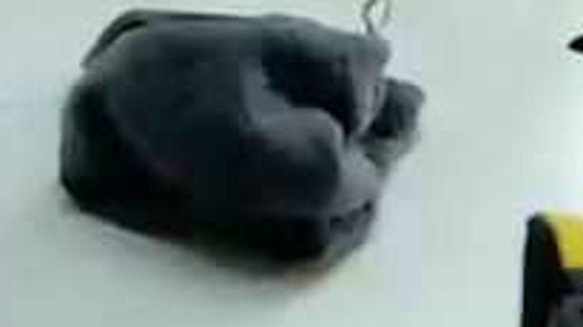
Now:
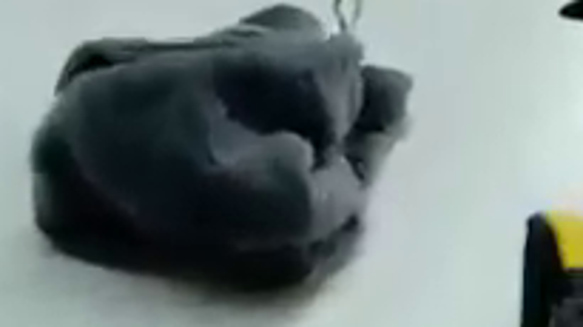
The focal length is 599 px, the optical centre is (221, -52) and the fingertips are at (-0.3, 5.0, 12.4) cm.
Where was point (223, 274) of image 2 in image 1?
[244, 241]
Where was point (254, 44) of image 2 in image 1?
[295, 24]
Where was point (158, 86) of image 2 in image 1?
[202, 48]
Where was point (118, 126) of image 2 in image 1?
[160, 82]
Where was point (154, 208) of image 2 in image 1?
[184, 165]
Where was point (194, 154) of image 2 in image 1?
[232, 112]
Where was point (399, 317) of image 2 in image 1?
[409, 303]
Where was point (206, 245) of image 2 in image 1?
[232, 206]
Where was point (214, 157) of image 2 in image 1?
[251, 117]
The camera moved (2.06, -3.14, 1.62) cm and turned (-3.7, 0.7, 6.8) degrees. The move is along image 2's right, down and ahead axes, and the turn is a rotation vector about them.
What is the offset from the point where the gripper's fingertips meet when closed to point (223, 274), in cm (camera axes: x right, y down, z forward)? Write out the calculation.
Match in image 1: (244, 241)
Lens distortion: too large to triangulate
Depth ≈ 25.8 cm
Right of the camera ≈ 0.1 cm
Down from the camera ≈ 15.7 cm
Offset = (right, down, depth) - fingertips = (0.1, 15.7, 25.8) - (-0.3, 5.0, 12.4) = (0.4, 10.7, 13.4) cm
Would the fingertips close on that exact spot? no
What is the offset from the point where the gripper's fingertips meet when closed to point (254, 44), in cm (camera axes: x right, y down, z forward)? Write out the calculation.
Match in image 1: (295, 24)
Lens distortion: small
Corrected for the turn = (295, 24) rotated by (3.7, -0.7, -6.8) degrees = (293, -24)
Shift in y = -24 - 44 = -68 px
Pixels from centre = -24 - (-52) = 28 px
Depth = (focal length * move down - pixels from centre * move ahead) / shift = (599 * (-3.14) - 28 * 1.62) / (-68) = (-1880.86 - 45.36) / (-68) = -1926.22 / (-68) = 28.3 cm
Right of the camera = (x - centre x) * depth / focal length = (254 - 221) * 28.3 / 599 = 1.6 cm
Down from the camera = (y - centre y) * depth / focal length = (44 - (-52)) * 28.3 / 599 = 4.5 cm
Offset = (right, down, depth) - fingertips = (1.6, 4.5, 28.3) - (-0.3, 5.0, 12.4) = (1.9, -0.5, 15.9) cm
Would the fingertips close on that exact spot? no
